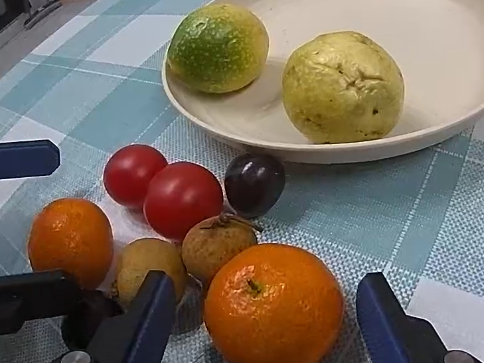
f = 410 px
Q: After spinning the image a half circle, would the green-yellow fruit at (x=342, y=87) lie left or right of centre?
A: Left.
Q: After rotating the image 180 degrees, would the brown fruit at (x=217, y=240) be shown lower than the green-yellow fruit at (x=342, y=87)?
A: No.
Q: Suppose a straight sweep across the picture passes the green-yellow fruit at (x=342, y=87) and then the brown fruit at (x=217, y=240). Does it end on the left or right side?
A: Left.
